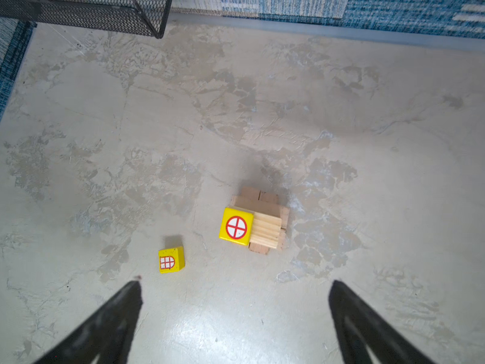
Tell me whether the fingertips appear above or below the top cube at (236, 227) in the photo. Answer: below
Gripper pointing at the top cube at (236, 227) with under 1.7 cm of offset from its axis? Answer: no
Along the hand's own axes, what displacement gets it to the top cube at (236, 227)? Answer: right: 0.3 cm, down: 4.0 cm and forward: 9.6 cm
